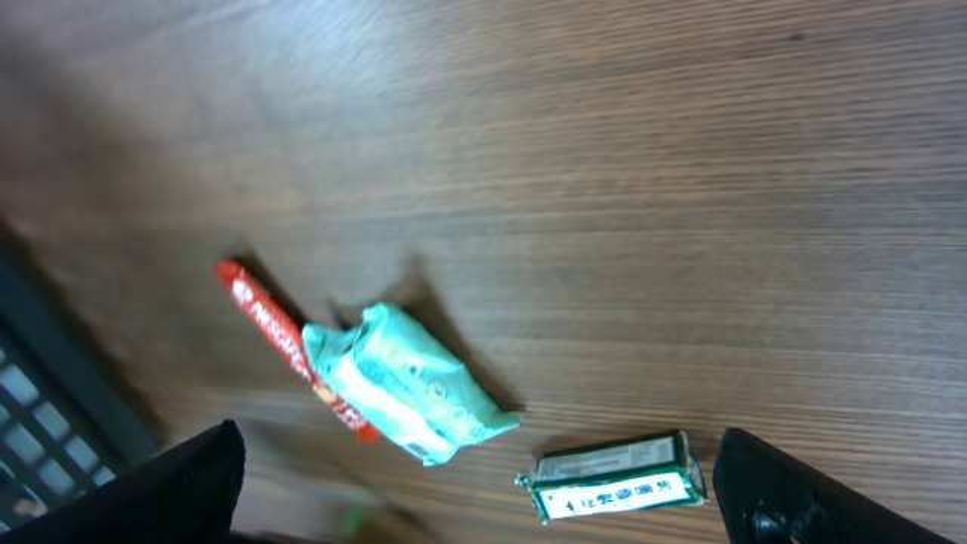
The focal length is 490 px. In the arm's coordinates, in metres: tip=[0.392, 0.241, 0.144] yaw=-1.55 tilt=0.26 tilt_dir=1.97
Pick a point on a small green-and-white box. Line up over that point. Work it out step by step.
Small green-and-white box: pixel (617, 475)
Going straight down, the gripper lands at: (562, 184)
Offset right in the image ≈ 0.047 m
Offset up in the image ≈ -0.156 m
Image right, in the arm's axes = (cos(yaw), sin(yaw)) = (cos(-1.55), sin(-1.55)) = (0.021, -1.000)
Image up, in the arm's axes = (-sin(yaw), cos(yaw)) = (1.000, 0.021)
Move = offset right × image right + offset up × image up = 0.047 × (0.021, -1.000) + (-0.156) × (1.000, 0.021) = (-0.155, -0.050) m
Target = tip + move = (0.392, 0.241) + (-0.155, -0.050) = (0.237, 0.191) m
Length of the move = √((-0.155)² + (-0.050)²) = 0.163 m
Lined up before moving (within 0.02 m)? 0.163 ≥ 0.02, so no
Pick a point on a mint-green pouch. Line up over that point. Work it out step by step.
Mint-green pouch: pixel (401, 381)
Going straight down, the gripper lands at: (562, 184)
Offset right in the image ≈ -0.074 m
Offset up in the image ≈ -0.109 m
Image right, in the arm's axes = (cos(yaw), sin(yaw)) = (cos(-1.55), sin(-1.55)) = (0.021, -1.000)
Image up, in the arm's axes = (-sin(yaw), cos(yaw)) = (1.000, 0.021)
Move = offset right × image right + offset up × image up = -0.074 × (0.021, -1.000) + (-0.109) × (1.000, 0.021) = (-0.111, 0.072) m
Target = tip + move = (0.392, 0.241) + (-0.111, 0.072) = (0.281, 0.313) m
Length of the move = √((-0.111)² + 0.072²) = 0.132 m
Lined up before moving (within 0.02 m)? 0.132 ≥ 0.02, so no
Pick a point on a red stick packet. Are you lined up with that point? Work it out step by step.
Red stick packet: pixel (284, 346)
Going straight down, the gripper lands at: (562, 184)
Offset right in the image ≈ -0.165 m
Offset up in the image ≈ -0.122 m
Image right, in the arm's axes = (cos(yaw), sin(yaw)) = (cos(-1.55), sin(-1.55)) = (0.021, -1.000)
Image up, in the arm's axes = (-sin(yaw), cos(yaw)) = (1.000, 0.021)
Move = offset right × image right + offset up × image up = -0.165 × (0.021, -1.000) + (-0.122) × (1.000, 0.021) = (-0.125, 0.162) m
Target = tip + move = (0.392, 0.241) + (-0.125, 0.162) = (0.267, 0.403) m
Length of the move = √((-0.125)² + 0.162²) = 0.205 m
Lined up (within 0.02 m)? 0.205 ≥ 0.02, so no
